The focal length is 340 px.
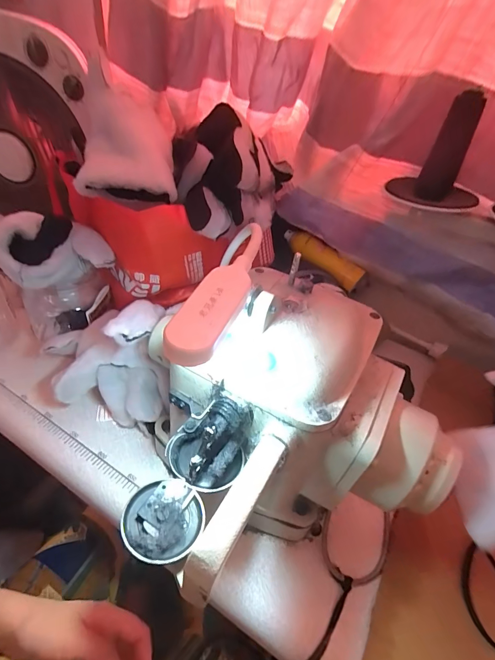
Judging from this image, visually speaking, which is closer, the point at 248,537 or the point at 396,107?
the point at 248,537

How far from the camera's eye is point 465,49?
1.429 feet

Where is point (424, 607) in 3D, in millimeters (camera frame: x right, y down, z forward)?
(177, 282, 330)

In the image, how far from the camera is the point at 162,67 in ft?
2.265

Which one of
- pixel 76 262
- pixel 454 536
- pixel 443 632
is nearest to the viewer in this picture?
pixel 443 632

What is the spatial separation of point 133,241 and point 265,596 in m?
0.434

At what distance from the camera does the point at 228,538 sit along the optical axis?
0.601ft

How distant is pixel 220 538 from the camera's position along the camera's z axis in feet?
0.598

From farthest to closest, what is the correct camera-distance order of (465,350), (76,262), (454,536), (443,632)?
(465,350) → (76,262) → (454,536) → (443,632)

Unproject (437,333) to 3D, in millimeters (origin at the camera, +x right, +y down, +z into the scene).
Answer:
(316, 13, 608)

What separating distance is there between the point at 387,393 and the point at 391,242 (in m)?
0.369

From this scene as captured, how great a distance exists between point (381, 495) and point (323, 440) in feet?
0.244

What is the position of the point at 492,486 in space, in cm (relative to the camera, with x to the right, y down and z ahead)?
(19.8, 13.0, 28.4)

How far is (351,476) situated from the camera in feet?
0.879

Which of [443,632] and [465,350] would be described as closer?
[443,632]

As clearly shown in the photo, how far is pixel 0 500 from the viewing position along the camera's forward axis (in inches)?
39.03

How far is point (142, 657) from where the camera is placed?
0.268 m

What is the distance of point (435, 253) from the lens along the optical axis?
0.577 metres

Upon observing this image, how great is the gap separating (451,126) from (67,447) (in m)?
0.612

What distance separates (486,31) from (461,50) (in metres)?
0.026

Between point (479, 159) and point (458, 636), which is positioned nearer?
point (458, 636)

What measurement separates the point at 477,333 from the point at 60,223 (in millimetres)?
637

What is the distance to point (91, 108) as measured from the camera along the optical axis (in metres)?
0.534
